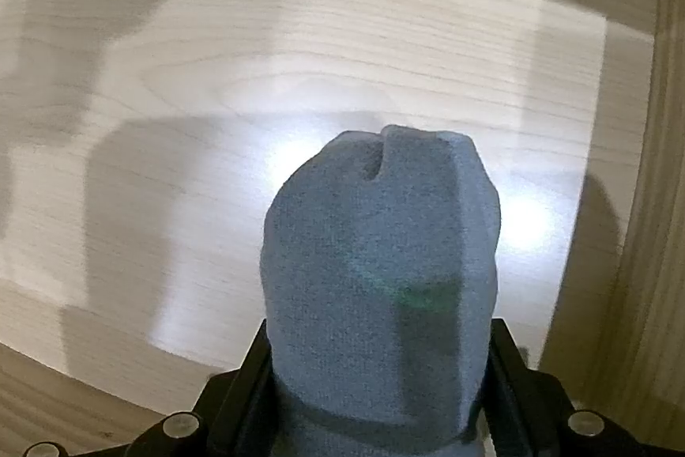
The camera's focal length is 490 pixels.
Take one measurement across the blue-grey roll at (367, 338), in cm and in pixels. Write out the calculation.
True size ≈ 4.2 cm
Endpoints: (266, 333), (488, 344)
Size in the image = sqrt((488 - 266)^2 + (344 - 333)^2) = 222 px
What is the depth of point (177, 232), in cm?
12.8
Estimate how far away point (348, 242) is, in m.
0.083
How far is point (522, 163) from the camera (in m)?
0.129
